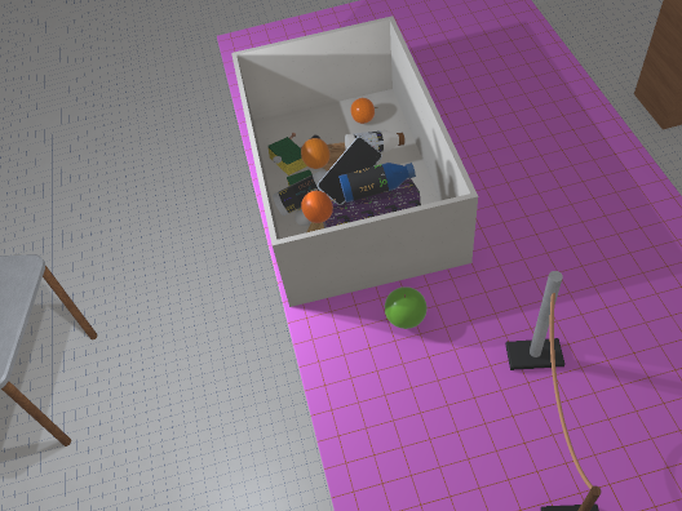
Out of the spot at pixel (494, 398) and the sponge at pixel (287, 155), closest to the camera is the spot at pixel (494, 398).
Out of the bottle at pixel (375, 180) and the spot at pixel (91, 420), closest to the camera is the bottle at pixel (375, 180).
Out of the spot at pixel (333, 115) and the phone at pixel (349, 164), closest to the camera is the phone at pixel (349, 164).
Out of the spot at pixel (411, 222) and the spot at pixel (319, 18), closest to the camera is the spot at pixel (411, 222).
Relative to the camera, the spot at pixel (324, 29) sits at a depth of 7 ft.
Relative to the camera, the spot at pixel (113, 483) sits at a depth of 7 ft.
